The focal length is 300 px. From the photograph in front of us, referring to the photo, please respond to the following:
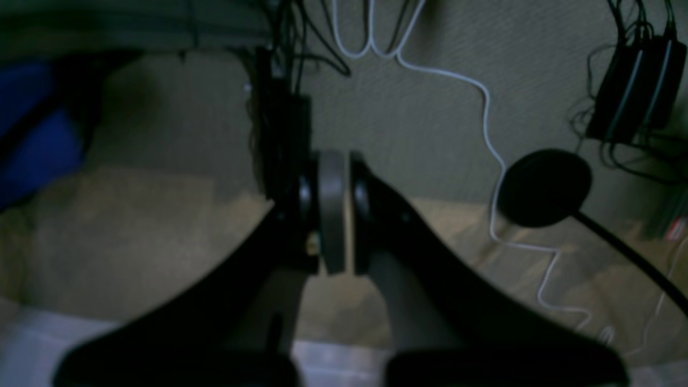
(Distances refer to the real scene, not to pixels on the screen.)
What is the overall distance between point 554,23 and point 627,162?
1.017 feet

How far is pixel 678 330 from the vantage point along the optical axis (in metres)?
0.749

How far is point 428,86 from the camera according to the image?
468 millimetres

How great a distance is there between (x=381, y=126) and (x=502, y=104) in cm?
19.9

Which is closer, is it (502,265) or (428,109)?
(428,109)

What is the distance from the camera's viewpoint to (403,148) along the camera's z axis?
51.6 cm

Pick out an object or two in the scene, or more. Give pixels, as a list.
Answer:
- white cable (486,117)

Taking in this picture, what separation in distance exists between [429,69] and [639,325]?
86.8 cm

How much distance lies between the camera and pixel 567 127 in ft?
1.647

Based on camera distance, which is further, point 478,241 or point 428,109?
point 478,241

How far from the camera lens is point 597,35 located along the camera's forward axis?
435 mm

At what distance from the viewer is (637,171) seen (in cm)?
54.8

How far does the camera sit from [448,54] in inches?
17.55

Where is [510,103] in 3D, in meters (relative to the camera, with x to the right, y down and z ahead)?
(0.272, -0.149, 0.481)

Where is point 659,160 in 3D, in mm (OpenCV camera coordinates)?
(586, -62, 539)

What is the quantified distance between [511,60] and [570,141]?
18.9 centimetres

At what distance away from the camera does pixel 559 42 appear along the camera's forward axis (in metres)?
0.440
